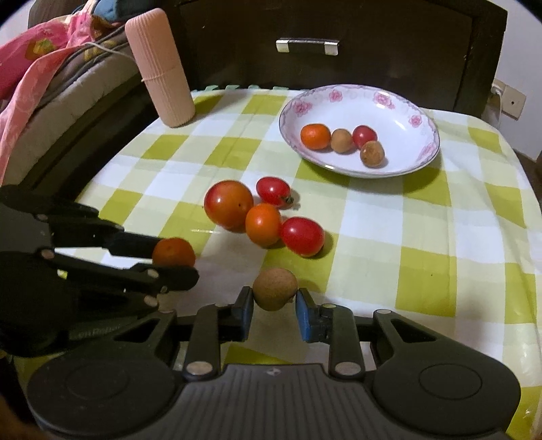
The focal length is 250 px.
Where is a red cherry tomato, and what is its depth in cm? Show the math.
Location: (301, 234)
Edges: (282, 226), (323, 245)
Apparent size = √((323 − 282)² + (245 − 226)²) = 45 px
Actual size ≈ 3.5 cm
Depth = focal length × actual size / apparent size = 250 × 3.5 / 45 = 19.4 cm
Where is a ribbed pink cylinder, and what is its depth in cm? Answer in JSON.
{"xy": [168, 69], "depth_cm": 26.1}
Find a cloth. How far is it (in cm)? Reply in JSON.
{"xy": [441, 245], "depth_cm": 19.0}
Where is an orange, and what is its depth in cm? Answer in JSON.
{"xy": [315, 135], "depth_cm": 24.5}
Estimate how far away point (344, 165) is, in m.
0.247
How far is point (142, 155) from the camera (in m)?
0.313
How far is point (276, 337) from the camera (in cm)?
17.3
